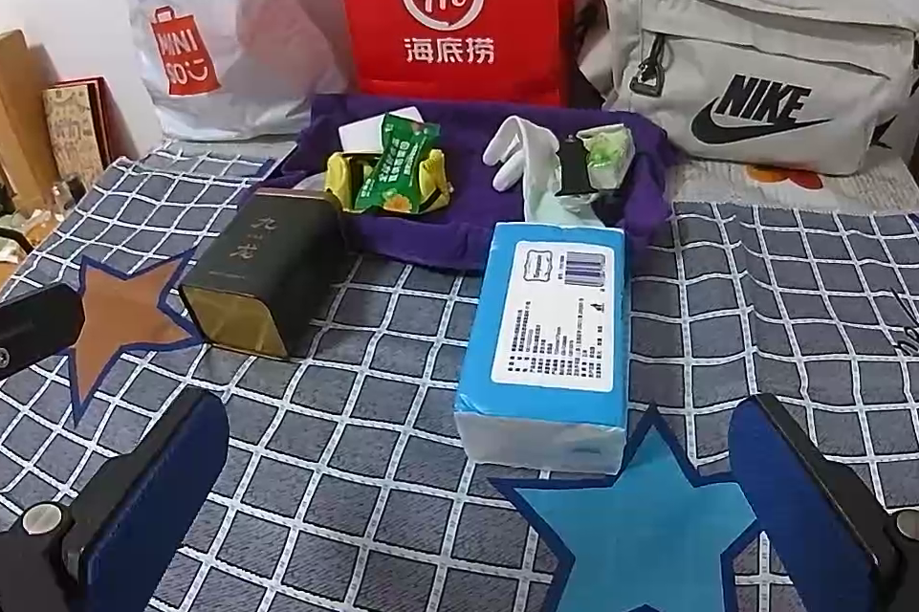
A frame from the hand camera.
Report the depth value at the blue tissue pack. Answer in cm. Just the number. 30.3
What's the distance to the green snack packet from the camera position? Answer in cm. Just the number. 48.0
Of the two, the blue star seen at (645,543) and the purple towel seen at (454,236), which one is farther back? purple towel
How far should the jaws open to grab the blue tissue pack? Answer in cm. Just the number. 8.7
